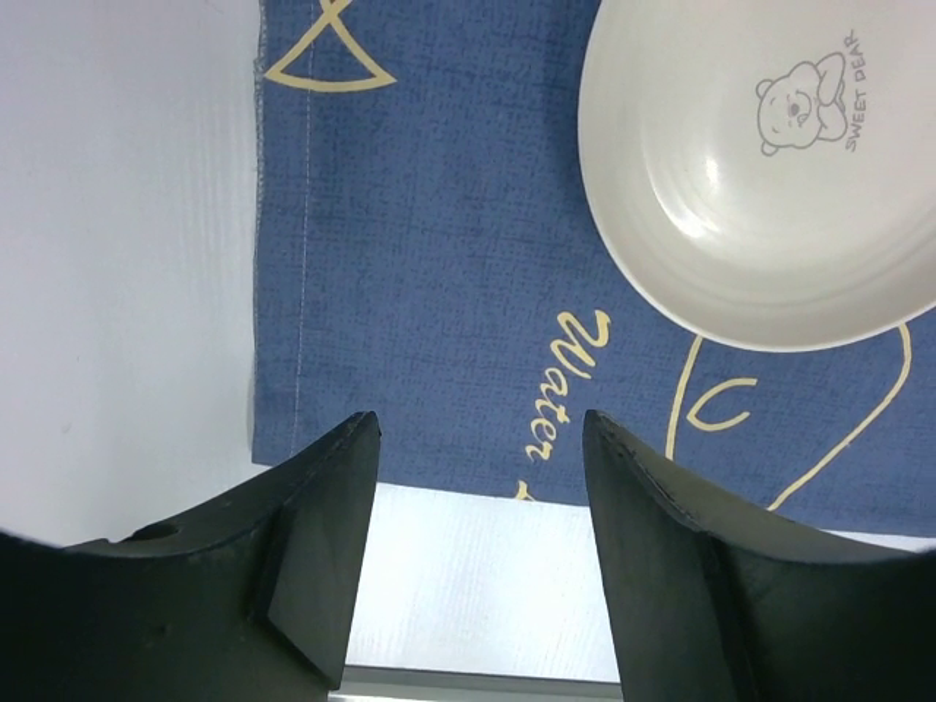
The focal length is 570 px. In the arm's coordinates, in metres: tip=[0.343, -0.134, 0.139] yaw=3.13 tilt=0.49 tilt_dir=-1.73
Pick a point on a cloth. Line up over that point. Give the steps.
Cloth: at (443, 291)
Spot straight below the gripper: (462, 296)
Offset right in the image ≈ -0.008 m
Offset up in the image ≈ 0.002 m
Image right, in the arm's axes = (cos(yaw), sin(yaw)) = (cos(3.13), sin(3.13)) = (-1.000, 0.012)
Image up, in the arm's axes = (-sin(yaw), cos(yaw)) = (-0.012, -1.000)
Move = offset right * image right + offset up * image up = -0.008 * (-1.000, 0.012) + 0.002 * (-0.012, -1.000) = (0.008, -0.002) m
Goal = tip + move = (0.343, -0.134) + (0.008, -0.002) = (0.351, -0.136) m
Length of the move = sqrt(0.008^2 + (-0.002)^2) = 0.008 m
Lined up before moving (within 0.02 m)? 0.008 < 0.02, so yes
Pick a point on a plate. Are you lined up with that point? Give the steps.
Plate: at (758, 135)
Spot straight below the gripper: (462, 296)
Offset right in the image ≈ 0.122 m
Offset up in the image ≈ 0.067 m
Image right, in the arm's axes = (cos(yaw), sin(yaw)) = (cos(3.13), sin(3.13)) = (-1.000, 0.012)
Image up, in the arm's axes = (-sin(yaw), cos(yaw)) = (-0.012, -1.000)
Move = offset right * image right + offset up * image up = 0.122 * (-1.000, 0.012) + 0.067 * (-0.012, -1.000) = (-0.123, -0.066) m
Goal = tip + move = (0.343, -0.134) + (-0.123, -0.066) = (0.220, -0.200) m
Length of the move = sqrt((-0.123)^2 + (-0.066)^2) = 0.140 m
Lined up (within 0.02 m)? 0.140 >= 0.02, so no
